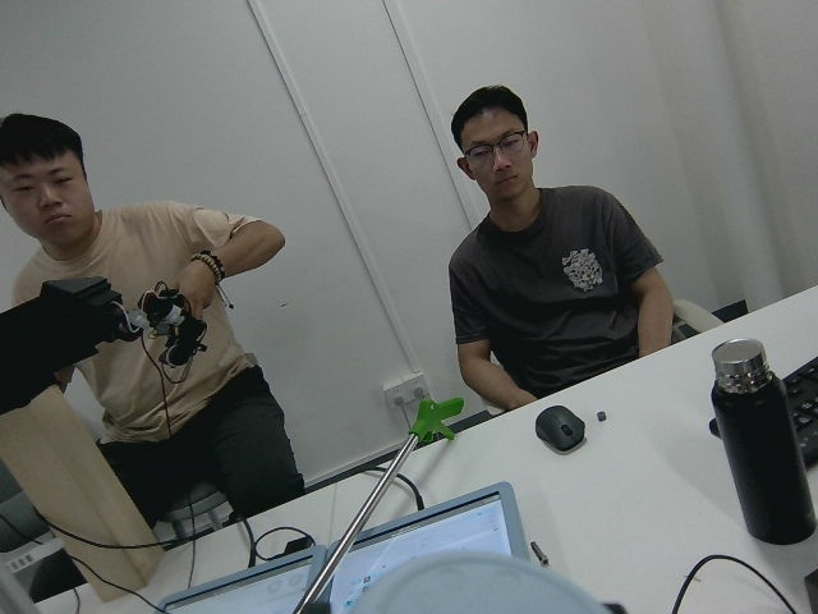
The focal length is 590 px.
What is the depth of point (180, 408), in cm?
139.3
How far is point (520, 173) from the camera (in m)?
1.382
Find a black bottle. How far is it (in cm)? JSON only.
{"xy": [748, 395], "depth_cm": 59.2}
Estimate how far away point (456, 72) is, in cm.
209.4
